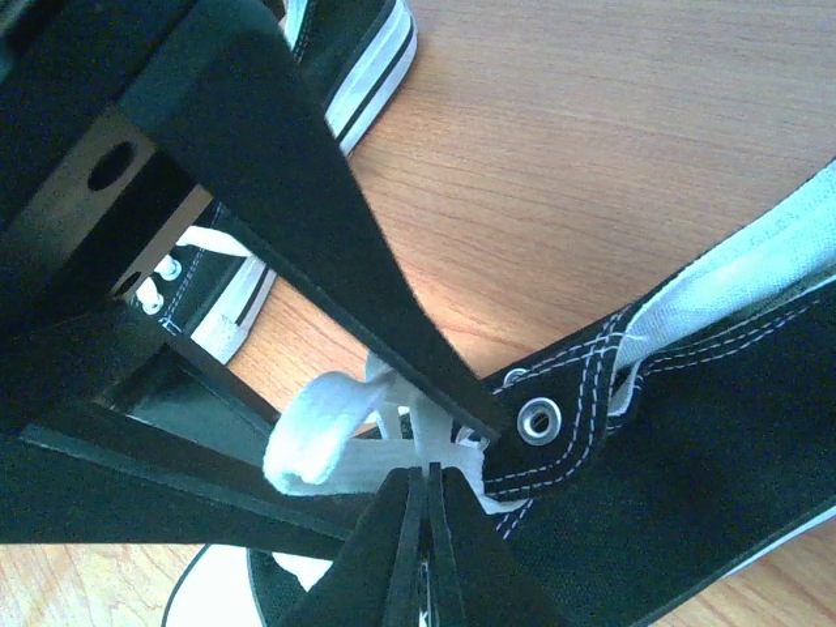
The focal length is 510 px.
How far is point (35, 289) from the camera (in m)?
0.073
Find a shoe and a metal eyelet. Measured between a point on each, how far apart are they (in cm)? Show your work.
Shoe: at (353, 46), depth ≈ 22.7 cm
Metal eyelet: at (538, 418), depth ≈ 11.2 cm
Difference across the image ≈ 15.2 cm
Depth difference = 22.7 - 11.2 = 11.5 cm
Total distance = √(difference across the image² + depth difference²) = √(15.2² + 11.5²) = 19.1 cm
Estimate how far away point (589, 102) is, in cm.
19.6
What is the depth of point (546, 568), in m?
0.127
